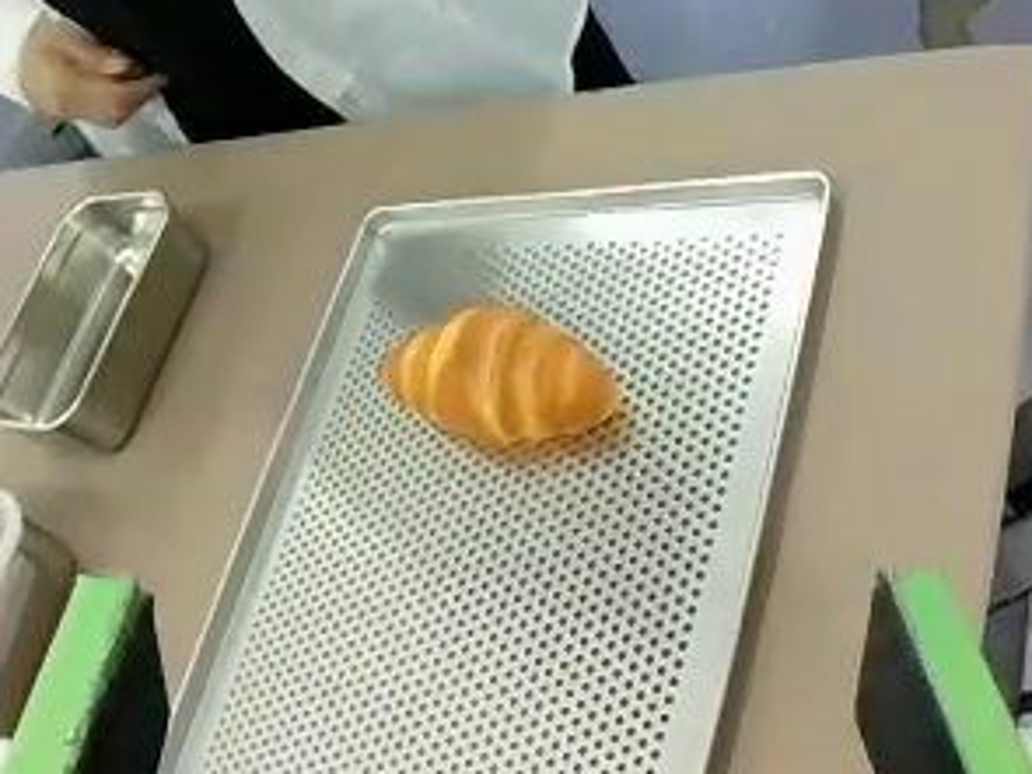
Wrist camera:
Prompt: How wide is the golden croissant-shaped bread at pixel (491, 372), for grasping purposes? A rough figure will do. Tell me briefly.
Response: For the golden croissant-shaped bread at pixel (491, 372), the width is 70 mm.

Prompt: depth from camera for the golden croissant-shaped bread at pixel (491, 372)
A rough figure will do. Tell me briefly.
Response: The camera is separated from the golden croissant-shaped bread at pixel (491, 372) by 615 mm.

